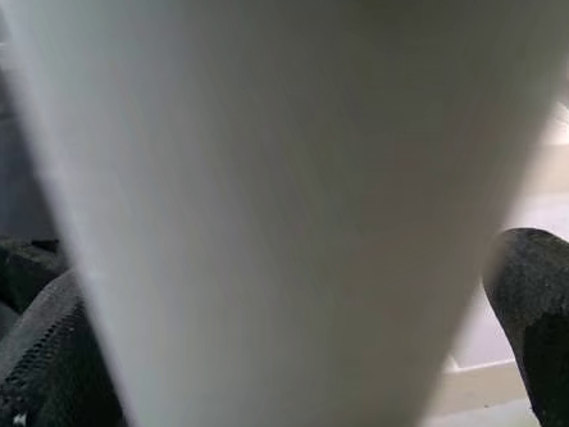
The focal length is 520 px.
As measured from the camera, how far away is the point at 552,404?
0.07 m

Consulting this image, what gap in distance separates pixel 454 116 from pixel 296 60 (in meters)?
0.01

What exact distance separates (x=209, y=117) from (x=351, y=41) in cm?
1.5

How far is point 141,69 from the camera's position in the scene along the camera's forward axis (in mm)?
48

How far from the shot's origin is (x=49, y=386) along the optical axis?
6.4 centimetres

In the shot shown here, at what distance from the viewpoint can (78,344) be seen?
0.224ft

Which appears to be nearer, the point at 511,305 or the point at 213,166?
the point at 213,166

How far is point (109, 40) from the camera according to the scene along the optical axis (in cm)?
4.8

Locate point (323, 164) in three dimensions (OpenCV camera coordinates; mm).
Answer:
(4, -5, 49)

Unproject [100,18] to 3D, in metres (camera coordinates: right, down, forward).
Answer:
(-0.017, -0.018, 0.047)

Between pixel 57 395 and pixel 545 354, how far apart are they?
2.64 inches

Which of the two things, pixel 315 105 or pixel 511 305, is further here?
pixel 511 305

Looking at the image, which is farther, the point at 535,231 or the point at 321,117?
the point at 535,231

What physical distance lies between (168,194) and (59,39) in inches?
0.72

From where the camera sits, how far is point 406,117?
0.152 ft

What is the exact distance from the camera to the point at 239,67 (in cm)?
4.6

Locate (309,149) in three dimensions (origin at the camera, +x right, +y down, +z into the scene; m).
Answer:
(0.002, -0.006, 0.048)

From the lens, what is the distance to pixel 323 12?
42 millimetres

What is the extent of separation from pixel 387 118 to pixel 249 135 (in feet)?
0.04

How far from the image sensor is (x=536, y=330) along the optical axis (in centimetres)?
7.8
